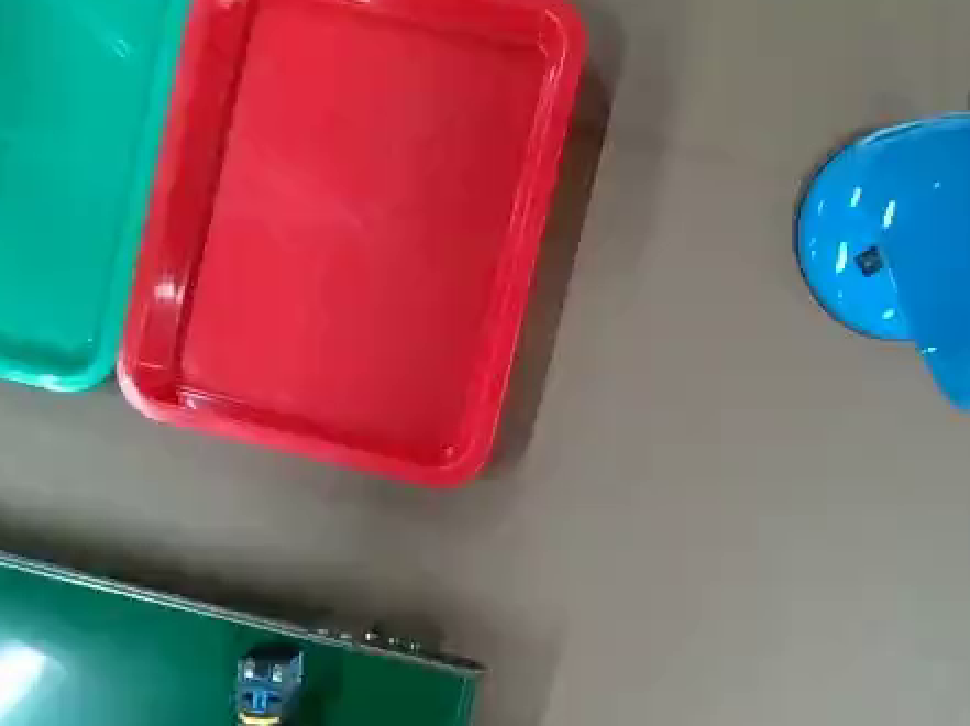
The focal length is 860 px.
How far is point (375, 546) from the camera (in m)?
0.605
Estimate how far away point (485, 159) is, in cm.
58.2
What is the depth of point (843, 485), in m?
0.584
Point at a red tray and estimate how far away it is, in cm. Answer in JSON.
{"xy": [370, 115], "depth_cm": 58.5}
